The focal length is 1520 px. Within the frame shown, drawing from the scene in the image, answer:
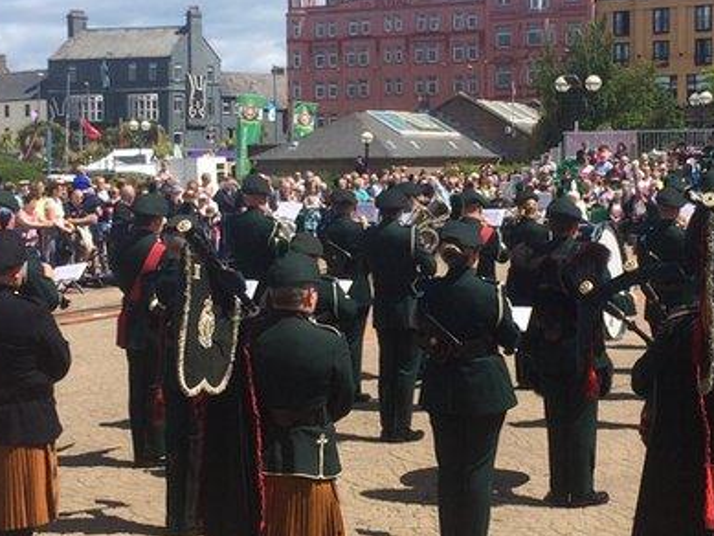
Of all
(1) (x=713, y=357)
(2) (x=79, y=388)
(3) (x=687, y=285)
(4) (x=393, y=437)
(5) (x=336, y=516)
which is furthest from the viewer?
(2) (x=79, y=388)

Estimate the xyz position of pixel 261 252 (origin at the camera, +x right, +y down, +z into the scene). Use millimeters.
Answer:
(-723, -117, 11659)

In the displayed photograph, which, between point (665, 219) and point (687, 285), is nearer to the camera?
point (687, 285)

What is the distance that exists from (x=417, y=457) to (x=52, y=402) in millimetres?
4779

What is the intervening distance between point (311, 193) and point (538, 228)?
61.1 feet

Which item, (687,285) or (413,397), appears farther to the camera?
(413,397)

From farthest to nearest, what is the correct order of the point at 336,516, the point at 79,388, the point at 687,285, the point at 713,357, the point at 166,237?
the point at 79,388 → the point at 166,237 → the point at 687,285 → the point at 336,516 → the point at 713,357

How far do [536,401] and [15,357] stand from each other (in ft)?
26.1

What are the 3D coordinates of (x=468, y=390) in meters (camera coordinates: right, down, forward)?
(0.64, 0.69, 8.62)

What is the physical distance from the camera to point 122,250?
10959 mm

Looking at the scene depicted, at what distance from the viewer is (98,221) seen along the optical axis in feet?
90.0

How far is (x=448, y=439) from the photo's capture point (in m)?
8.75

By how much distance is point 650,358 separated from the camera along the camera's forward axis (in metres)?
5.96

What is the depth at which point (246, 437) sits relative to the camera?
6.57m

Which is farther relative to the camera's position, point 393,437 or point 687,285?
point 393,437

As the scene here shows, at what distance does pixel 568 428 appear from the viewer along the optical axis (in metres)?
10.1

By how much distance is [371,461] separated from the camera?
1184cm

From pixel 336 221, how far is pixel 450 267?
4.22 meters

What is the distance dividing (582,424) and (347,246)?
3593mm

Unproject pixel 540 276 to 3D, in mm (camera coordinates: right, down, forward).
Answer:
(1201, 54, 9928)

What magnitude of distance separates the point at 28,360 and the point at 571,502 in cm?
422

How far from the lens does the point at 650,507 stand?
19.5 ft

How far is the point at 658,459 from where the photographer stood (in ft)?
19.4
